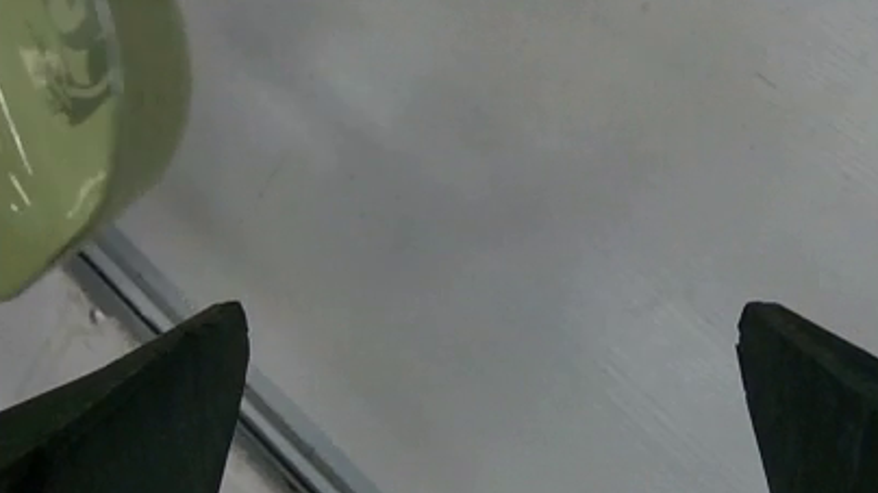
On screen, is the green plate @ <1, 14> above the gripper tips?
Yes
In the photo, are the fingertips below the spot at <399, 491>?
No
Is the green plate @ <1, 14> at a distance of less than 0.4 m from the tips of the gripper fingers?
Yes
